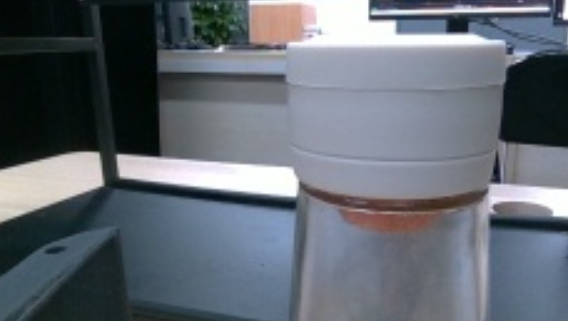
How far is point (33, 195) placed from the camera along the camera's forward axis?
0.58m

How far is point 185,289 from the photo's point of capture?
301 millimetres

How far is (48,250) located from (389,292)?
0.09 meters

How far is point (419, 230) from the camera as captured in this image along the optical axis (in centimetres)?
13.2

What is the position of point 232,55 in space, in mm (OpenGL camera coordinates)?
(-155, 325, -1773)

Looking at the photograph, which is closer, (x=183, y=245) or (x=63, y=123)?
(x=183, y=245)

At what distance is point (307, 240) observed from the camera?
149 millimetres

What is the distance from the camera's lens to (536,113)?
0.97m

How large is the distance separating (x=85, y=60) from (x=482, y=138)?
1621mm

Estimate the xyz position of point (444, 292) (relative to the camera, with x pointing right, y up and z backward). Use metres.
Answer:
(0.043, -0.035, -0.139)

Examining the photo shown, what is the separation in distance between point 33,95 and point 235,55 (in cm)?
60.5

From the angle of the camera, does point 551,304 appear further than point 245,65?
No

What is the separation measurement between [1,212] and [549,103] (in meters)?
0.87

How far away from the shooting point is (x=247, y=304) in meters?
0.28

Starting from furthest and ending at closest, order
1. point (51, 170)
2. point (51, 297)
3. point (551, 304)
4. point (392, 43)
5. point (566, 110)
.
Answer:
point (566, 110) > point (51, 170) > point (551, 304) > point (392, 43) > point (51, 297)

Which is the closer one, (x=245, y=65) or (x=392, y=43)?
(x=392, y=43)

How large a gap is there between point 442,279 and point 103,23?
1508 mm

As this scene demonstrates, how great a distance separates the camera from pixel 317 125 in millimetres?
132

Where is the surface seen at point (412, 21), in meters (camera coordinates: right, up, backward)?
(0.469, 0.503, -1.989)

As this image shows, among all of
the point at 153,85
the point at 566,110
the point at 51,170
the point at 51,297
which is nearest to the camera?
the point at 51,297

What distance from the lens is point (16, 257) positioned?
372 millimetres

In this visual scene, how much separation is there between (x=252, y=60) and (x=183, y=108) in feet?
1.06

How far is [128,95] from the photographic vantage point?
5.246ft
